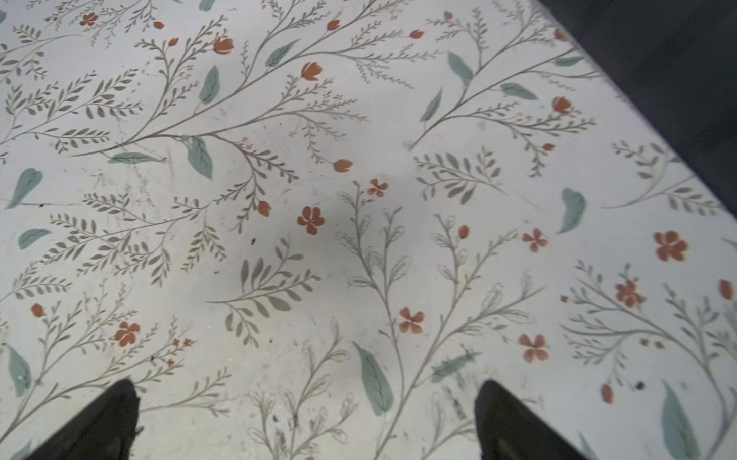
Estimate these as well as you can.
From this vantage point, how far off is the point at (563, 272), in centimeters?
21.3 cm
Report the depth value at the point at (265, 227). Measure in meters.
0.207 m
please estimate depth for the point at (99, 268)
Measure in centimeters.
19.3 cm
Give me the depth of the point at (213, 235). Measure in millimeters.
204 mm
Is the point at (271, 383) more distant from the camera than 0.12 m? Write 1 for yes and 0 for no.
1
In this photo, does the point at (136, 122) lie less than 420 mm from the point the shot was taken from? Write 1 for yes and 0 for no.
1
